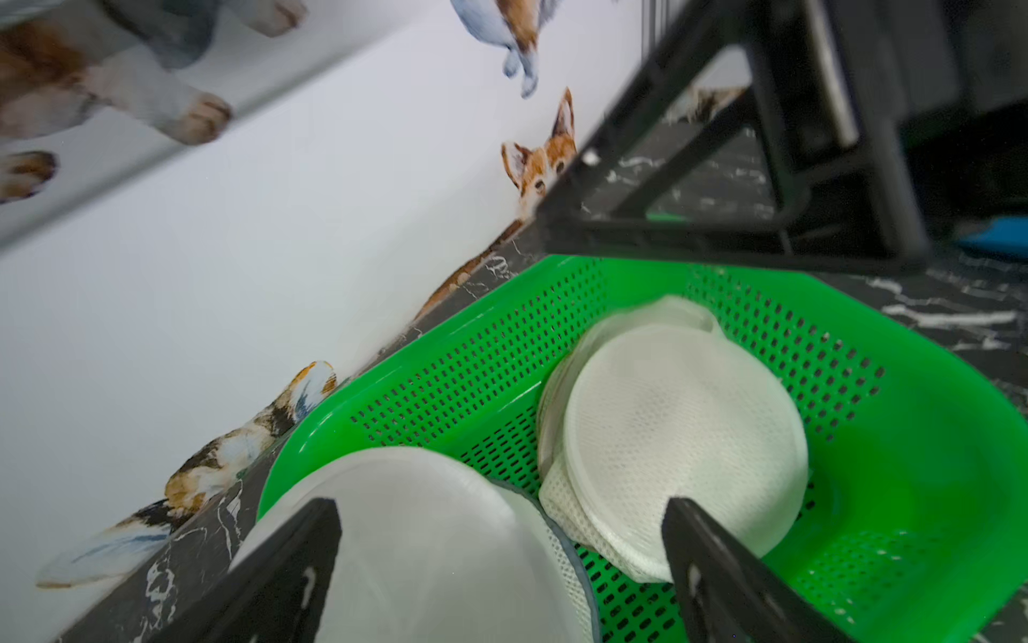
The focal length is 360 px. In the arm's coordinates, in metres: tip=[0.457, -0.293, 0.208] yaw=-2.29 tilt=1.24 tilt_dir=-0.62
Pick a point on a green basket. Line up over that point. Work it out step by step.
Green basket: at (901, 550)
Where the gripper would land: (584, 611)
Gap right in the image ≈ 0.153 m
Gap up in the image ≈ 0.010 m
Image right, in the arm's axes = (cos(yaw), sin(yaw)) = (cos(-2.29), sin(-2.29)) = (-0.659, -0.752)
Image up, in the arm's axes = (-sin(yaw), cos(yaw)) = (0.752, -0.659)
Move = gap right · image right + gap up · image up = 0.153 · (-0.659, -0.752) + 0.010 · (0.752, -0.659) = (-0.093, -0.122) m
New position = tip + move = (0.457, -0.293) + (-0.093, -0.122) = (0.364, -0.415) m
Length of the move = √((-0.093)² + (-0.122)²) = 0.153 m
Lined up before moving (within 0.02 m)? 0.153 ≥ 0.02, so no
